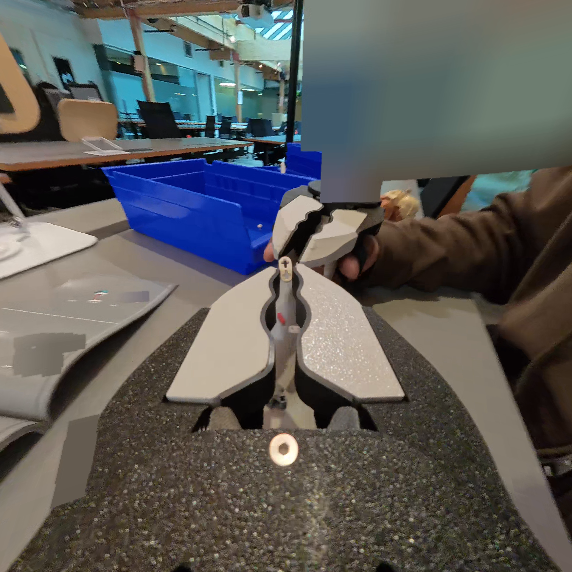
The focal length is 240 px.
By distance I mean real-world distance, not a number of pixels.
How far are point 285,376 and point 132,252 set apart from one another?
1.033 feet

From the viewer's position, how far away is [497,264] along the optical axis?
0.321m

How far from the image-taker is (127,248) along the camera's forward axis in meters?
0.381

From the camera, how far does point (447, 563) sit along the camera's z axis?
0.037m

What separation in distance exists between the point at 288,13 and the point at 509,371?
24.180ft

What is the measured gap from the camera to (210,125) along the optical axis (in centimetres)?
476.4

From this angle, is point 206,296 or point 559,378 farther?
point 206,296

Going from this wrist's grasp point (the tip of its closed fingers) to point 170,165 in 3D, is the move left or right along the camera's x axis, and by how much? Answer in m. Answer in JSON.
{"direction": "left", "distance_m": 0.224}

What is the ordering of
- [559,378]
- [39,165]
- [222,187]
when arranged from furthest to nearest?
[39,165] > [222,187] > [559,378]

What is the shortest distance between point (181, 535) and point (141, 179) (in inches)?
15.82

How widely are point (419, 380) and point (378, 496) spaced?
3.4 cm

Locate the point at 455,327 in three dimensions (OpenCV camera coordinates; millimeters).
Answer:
(200, 49, 283)

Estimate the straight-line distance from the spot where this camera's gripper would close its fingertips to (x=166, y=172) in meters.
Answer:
0.446

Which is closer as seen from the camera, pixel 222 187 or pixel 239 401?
pixel 239 401

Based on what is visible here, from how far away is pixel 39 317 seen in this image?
221 millimetres

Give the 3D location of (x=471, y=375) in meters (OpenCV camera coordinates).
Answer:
(0.176, 0.085, 0.228)

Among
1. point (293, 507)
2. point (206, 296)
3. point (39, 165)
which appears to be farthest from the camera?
point (39, 165)

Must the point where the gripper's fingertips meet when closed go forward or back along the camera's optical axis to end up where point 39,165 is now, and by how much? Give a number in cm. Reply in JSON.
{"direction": "forward", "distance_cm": 109.3}

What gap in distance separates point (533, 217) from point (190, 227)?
0.439 m

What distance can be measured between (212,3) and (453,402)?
7542 millimetres

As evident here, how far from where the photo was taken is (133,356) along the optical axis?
0.217m

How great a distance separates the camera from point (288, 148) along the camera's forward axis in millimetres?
908

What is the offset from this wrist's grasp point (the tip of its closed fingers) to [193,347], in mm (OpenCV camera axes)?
(-29, 29, -66)

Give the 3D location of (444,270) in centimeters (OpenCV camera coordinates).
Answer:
(21.4, -2.0, 32.3)

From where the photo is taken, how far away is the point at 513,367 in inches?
9.51

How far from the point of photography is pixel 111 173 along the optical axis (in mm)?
388

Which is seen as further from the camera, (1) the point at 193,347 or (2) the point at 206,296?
(2) the point at 206,296
